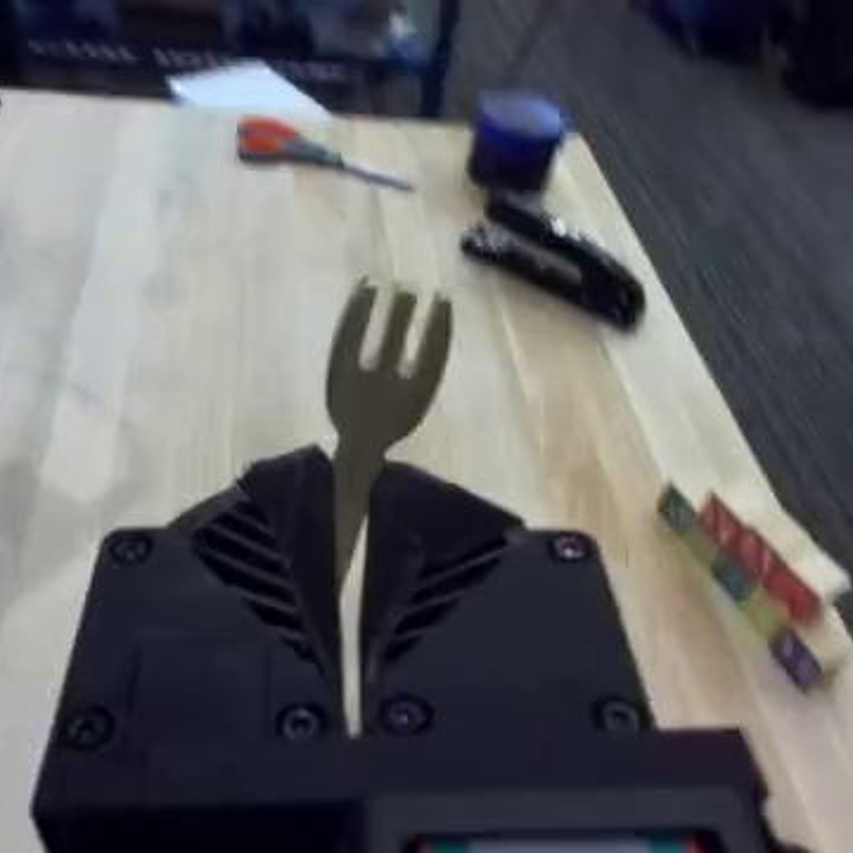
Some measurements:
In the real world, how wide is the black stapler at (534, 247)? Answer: ~6.0 centimeters
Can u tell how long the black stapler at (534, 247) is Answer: ~17.4 centimeters
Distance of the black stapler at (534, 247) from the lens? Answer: ~81.8 centimeters
